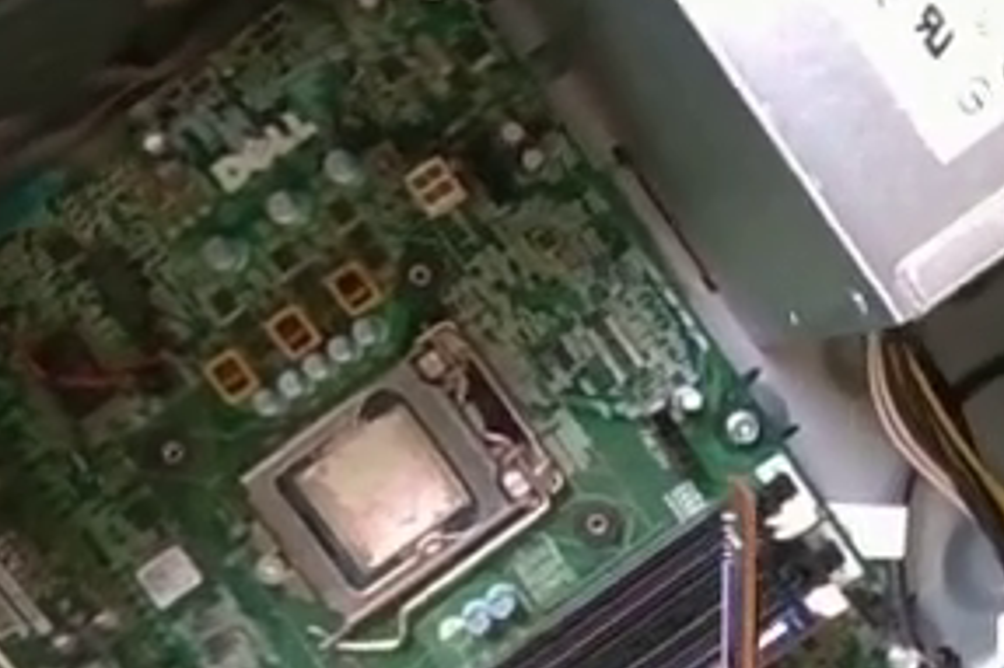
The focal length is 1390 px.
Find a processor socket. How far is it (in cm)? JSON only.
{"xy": [386, 498], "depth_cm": 34.0}
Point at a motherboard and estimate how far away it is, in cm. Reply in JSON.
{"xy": [215, 526], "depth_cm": 34.4}
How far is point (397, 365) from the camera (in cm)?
33.7
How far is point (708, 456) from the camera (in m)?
0.348
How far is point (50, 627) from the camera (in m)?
0.297
